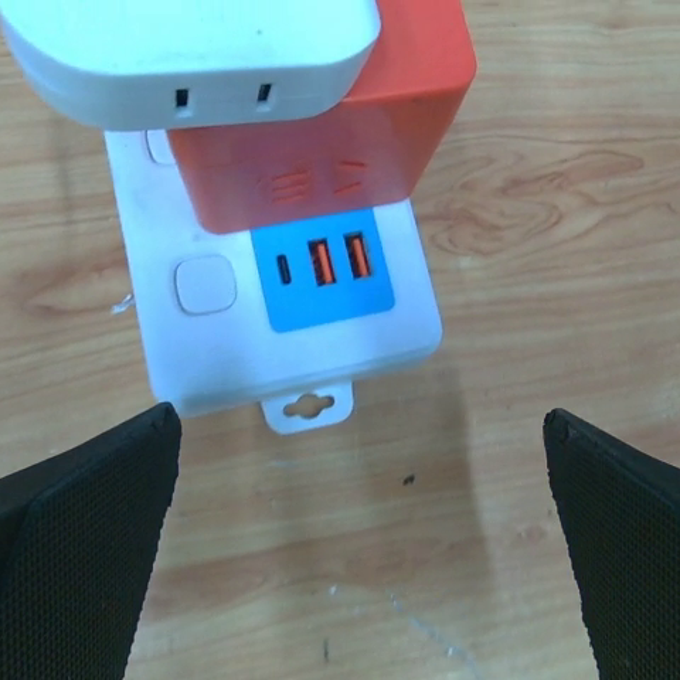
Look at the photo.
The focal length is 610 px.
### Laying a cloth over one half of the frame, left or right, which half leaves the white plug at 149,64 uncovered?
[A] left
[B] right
B

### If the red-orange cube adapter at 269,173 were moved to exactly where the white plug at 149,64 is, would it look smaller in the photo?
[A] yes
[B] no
B

